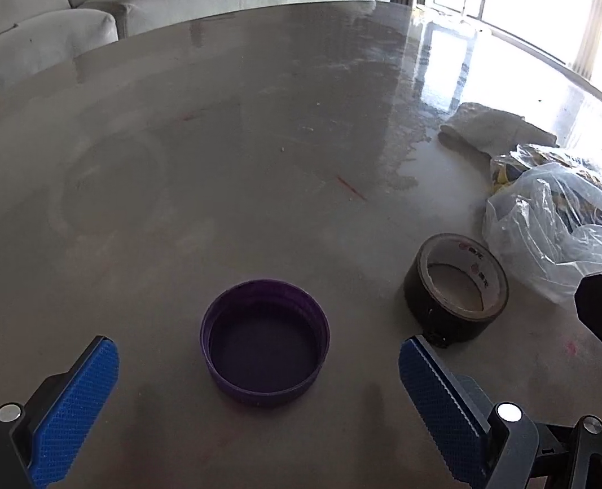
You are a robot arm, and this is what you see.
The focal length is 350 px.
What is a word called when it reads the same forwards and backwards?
It is called a palindrome.
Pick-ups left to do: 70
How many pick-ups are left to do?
70 pick-ups
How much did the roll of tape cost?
I can't tell from the photo.
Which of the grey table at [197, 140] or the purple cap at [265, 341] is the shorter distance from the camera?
purple cap
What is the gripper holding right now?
Nothing, it's empty.
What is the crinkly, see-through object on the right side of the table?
It looks like a clear plastic bag with something inside.
